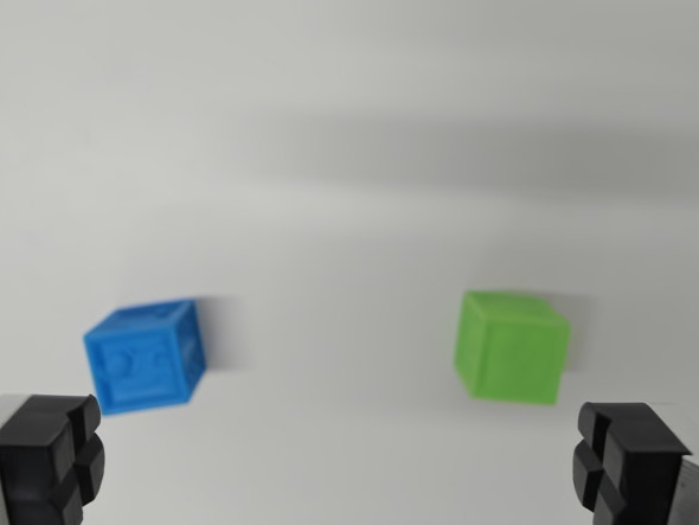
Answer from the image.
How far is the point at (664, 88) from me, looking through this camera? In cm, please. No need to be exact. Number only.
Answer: 38
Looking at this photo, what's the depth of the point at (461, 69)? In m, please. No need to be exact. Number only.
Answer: 0.38
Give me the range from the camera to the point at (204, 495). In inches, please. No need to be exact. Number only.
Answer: 17
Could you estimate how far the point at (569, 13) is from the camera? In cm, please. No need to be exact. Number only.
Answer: 37
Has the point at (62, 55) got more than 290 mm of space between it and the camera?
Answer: yes
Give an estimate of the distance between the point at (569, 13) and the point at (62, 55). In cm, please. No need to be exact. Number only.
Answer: 31
